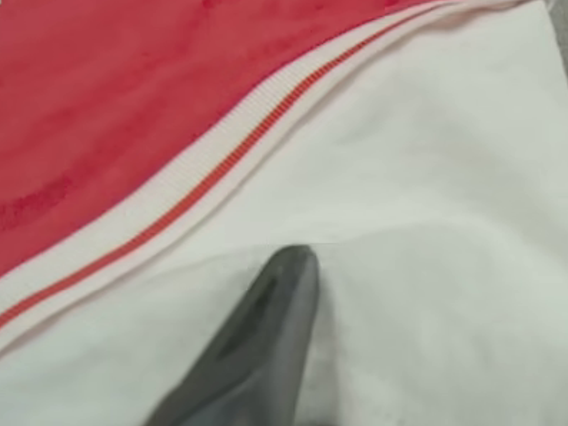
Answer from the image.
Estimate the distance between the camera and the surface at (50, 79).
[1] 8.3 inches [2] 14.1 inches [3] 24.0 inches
[1] 8.3 inches
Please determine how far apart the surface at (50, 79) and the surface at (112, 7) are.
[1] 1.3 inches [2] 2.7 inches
[1] 1.3 inches
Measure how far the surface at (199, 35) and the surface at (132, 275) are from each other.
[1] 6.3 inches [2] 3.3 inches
[2] 3.3 inches
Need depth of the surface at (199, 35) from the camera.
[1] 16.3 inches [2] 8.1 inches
[2] 8.1 inches
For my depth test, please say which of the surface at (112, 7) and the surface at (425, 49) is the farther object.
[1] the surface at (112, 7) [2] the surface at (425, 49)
[1] the surface at (112, 7)
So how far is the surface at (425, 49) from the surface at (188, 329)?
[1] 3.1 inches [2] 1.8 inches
[1] 3.1 inches
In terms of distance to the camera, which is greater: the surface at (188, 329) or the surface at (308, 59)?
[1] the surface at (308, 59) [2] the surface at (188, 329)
[1] the surface at (308, 59)
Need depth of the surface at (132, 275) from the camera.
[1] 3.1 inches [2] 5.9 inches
[2] 5.9 inches
